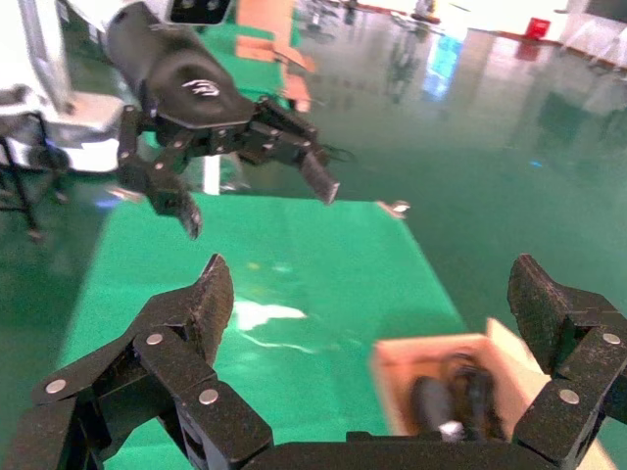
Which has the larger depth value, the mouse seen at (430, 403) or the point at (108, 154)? Looks like the point at (108, 154).
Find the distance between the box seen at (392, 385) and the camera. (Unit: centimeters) 61.3 centimeters or so.
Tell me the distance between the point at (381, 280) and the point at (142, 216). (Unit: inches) Around 18.8 inches.
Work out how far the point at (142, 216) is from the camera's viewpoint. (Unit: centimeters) That's 85.0 centimeters.
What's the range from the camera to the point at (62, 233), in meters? Roughly 1.841 meters from the viewpoint.
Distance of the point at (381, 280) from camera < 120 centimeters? yep
